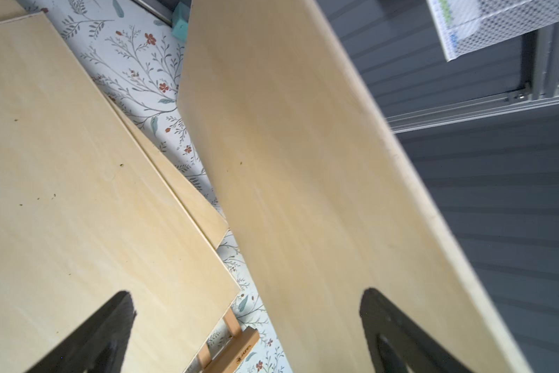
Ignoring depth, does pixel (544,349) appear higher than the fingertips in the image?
no
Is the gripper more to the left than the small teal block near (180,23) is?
no
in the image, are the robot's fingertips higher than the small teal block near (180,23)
no
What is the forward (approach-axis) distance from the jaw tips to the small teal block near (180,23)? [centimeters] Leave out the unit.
40.1
